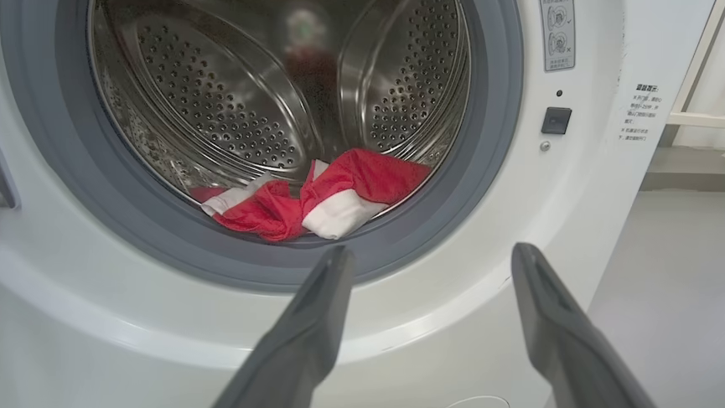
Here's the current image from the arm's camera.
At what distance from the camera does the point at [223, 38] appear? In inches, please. About 24.9 in
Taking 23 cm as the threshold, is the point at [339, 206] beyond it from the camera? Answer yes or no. Yes
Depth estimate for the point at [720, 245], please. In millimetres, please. About 1024 mm
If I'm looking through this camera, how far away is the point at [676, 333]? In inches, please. About 28.9 in
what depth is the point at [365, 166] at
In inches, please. About 18.3 in
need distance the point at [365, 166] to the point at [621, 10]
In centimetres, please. About 28.4 cm
